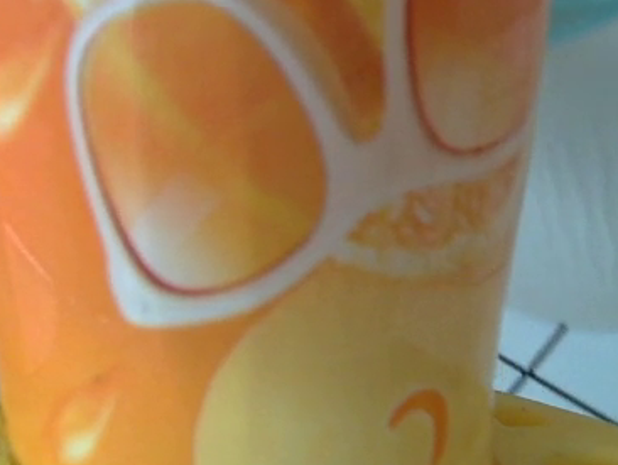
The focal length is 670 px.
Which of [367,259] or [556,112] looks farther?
[556,112]

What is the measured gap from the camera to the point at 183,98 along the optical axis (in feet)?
0.164

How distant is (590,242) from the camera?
0.359m

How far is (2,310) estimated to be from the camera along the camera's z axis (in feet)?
0.189

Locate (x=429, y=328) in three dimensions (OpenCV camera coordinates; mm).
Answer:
(11, 9, 62)

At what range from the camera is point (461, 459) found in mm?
66

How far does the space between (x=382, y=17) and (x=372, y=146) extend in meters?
0.010

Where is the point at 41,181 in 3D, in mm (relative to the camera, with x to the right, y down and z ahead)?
(-22, -4, 52)

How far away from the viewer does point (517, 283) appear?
1.387 ft

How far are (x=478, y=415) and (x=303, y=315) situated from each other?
0.024 metres

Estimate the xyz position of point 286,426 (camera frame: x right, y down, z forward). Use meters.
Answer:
(-0.002, 0.016, 0.058)

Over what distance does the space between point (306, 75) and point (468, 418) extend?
37 millimetres

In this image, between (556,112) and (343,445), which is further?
(556,112)

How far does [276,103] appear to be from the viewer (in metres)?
0.052

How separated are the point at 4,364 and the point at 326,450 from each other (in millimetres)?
30

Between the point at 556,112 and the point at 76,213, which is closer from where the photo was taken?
the point at 76,213

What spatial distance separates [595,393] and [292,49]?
40.5cm

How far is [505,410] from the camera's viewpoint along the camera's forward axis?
0.281 feet

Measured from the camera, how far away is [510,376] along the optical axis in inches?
16.98

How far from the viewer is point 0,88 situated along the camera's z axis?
0.050m
